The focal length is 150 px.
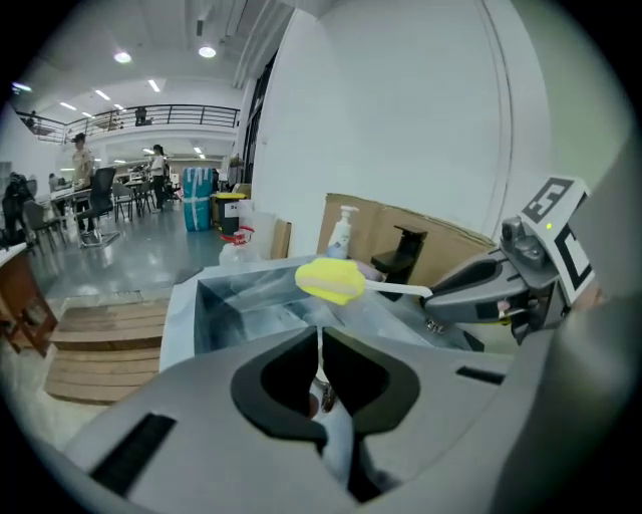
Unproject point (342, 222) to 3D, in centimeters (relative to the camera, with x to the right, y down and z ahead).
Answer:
(6.5, -9.2, 43.0)

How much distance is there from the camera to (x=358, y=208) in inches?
20.68

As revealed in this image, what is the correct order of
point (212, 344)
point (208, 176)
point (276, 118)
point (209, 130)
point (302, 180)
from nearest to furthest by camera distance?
point (212, 344)
point (302, 180)
point (276, 118)
point (208, 176)
point (209, 130)

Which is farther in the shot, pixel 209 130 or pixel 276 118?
pixel 209 130

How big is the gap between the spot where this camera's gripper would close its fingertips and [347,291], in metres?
0.07

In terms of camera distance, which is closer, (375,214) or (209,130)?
(375,214)

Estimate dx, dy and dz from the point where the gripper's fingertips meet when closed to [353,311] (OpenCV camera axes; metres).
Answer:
(0.080, 0.098, 0.267)

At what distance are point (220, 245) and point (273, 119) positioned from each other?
158.8 cm

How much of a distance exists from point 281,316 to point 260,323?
0.204 feet

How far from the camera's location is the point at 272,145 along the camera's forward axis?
130.4 centimetres

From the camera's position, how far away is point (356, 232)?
1.771 ft

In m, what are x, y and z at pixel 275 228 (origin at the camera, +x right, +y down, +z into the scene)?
(-0.355, -0.204, 1.161)

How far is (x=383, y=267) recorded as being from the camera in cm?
23.1

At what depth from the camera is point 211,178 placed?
1.79m

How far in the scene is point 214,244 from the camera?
5.443ft

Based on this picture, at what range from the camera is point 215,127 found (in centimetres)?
377.9

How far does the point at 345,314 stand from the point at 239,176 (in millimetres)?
4907

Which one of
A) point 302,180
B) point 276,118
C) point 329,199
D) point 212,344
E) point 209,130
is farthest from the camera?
point 209,130

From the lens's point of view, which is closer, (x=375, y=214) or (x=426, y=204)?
(x=426, y=204)

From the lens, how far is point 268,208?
1413mm

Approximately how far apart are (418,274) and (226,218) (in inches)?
88.48

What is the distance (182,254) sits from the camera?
4.336ft

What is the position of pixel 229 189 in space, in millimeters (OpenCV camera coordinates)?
(-2811, -2009, 4056)

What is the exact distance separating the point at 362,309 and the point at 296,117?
1.29 meters

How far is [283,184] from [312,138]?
44.4 centimetres

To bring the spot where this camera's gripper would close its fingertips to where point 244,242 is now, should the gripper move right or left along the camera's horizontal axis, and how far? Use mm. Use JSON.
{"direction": "left", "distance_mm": 455}

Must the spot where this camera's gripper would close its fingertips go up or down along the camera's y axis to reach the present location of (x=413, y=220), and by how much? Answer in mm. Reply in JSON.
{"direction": "up", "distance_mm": 145}
